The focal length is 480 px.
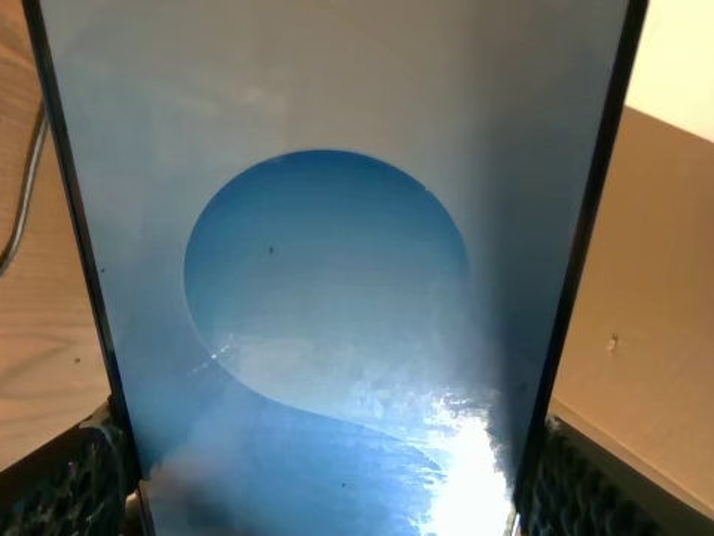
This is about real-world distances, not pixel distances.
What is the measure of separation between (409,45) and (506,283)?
0.038m

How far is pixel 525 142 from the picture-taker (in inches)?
2.69

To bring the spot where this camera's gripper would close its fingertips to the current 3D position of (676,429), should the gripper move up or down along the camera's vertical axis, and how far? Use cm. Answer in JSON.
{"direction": "down", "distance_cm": 17.6}

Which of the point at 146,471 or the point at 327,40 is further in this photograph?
the point at 146,471

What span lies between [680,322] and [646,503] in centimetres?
70.4

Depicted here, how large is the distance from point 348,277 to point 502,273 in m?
0.024

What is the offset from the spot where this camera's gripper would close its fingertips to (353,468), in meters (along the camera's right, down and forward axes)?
(0.005, 0.004, -0.005)

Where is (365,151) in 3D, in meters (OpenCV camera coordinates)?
(0.001, -0.017, 0.069)

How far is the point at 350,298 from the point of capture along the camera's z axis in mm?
78

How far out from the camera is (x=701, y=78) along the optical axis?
0.561 m

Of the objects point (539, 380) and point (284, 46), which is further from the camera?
point (539, 380)

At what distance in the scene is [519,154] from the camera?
69 millimetres

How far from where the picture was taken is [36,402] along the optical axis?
1.188 ft

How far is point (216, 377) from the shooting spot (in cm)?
8.3

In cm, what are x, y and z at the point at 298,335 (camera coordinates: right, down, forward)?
(-1.0, 1.1, 8.0)

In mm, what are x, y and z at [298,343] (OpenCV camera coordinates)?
(-10, 13, 80)

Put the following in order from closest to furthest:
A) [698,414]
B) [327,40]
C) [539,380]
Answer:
1. [327,40]
2. [539,380]
3. [698,414]

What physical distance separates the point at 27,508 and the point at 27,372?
1.110 ft

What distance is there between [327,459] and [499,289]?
4.4 cm

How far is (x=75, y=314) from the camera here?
34.2 cm

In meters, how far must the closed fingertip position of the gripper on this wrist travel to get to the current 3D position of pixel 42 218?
0.265

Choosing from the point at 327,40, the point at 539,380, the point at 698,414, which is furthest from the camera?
the point at 698,414

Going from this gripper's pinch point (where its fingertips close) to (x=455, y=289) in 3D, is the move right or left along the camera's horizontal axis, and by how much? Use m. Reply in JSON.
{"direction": "right", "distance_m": 0.021}

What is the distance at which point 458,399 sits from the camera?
85 mm

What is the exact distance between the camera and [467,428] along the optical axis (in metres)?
0.087

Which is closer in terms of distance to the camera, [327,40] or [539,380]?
[327,40]

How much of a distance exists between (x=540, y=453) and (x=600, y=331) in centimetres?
67.2
